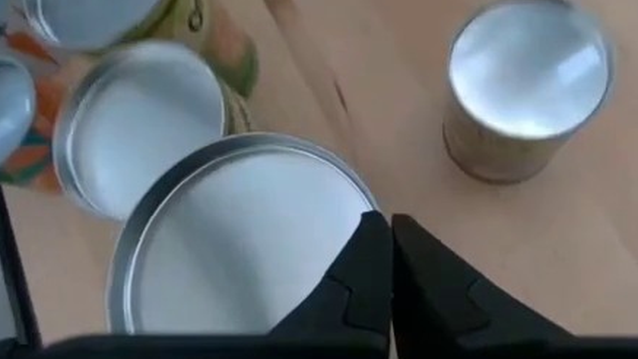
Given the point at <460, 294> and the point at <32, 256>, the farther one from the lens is the point at <32, 256>.
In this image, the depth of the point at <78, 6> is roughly 20.0 centimetres.
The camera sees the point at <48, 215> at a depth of 29.3 centimetres.
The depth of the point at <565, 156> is 27.0 centimetres.
